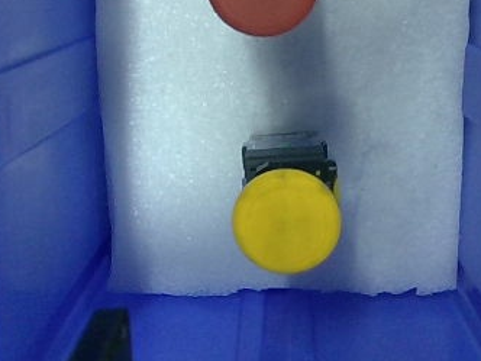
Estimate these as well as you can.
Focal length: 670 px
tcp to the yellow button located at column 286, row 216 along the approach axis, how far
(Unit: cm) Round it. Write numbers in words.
seven centimetres
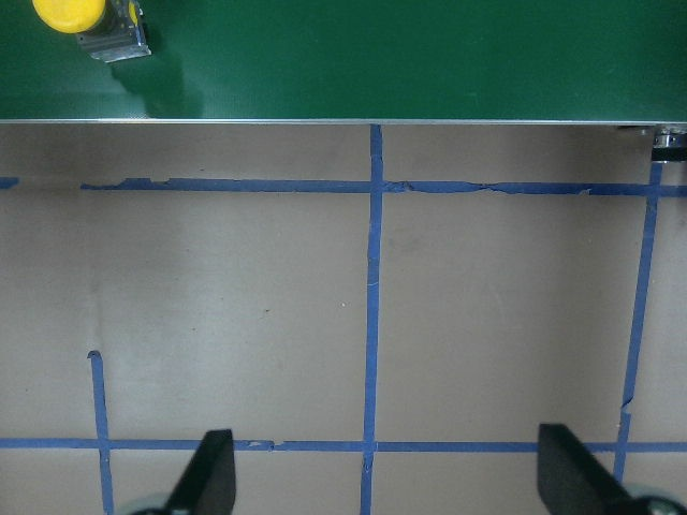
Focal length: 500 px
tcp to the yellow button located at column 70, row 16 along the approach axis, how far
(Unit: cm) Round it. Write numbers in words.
fourteen centimetres
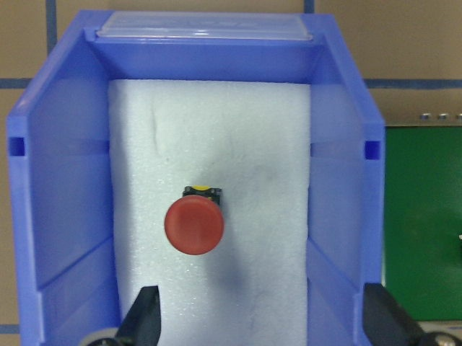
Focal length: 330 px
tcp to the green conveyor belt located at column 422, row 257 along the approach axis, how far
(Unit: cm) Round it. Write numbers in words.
nine centimetres
